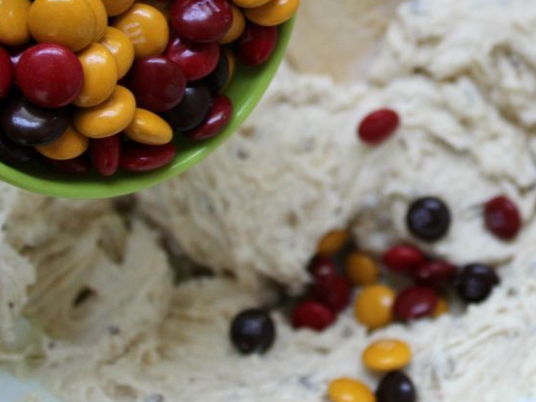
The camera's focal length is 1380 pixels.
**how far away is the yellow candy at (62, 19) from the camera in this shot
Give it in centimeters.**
approximately 25.5 centimetres

